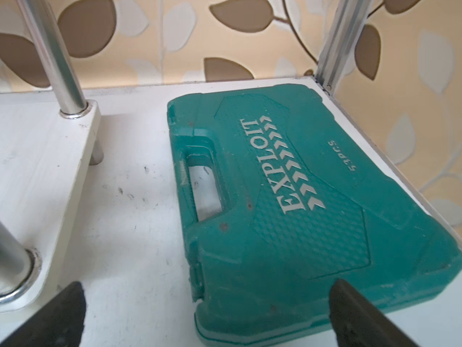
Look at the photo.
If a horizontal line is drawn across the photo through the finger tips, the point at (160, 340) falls below it.
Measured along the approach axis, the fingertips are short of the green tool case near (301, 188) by 106 millimetres.
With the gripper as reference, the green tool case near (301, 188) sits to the right.
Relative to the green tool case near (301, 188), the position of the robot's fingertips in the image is lower.
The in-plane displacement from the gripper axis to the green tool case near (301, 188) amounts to 79 millimetres to the right and 22 millimetres down.
